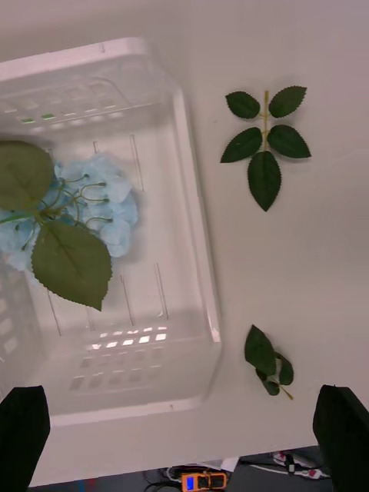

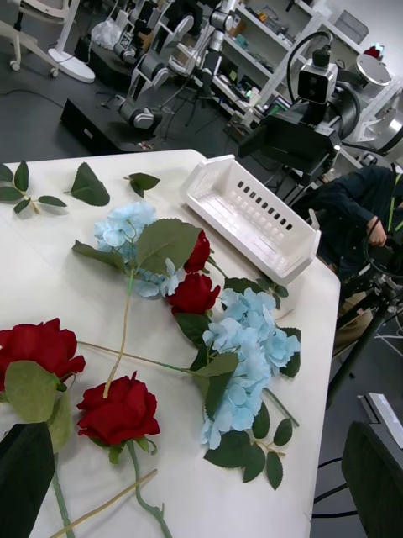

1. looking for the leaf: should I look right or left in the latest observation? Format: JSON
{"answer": "left"}
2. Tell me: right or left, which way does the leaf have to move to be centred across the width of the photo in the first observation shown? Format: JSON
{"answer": "right"}
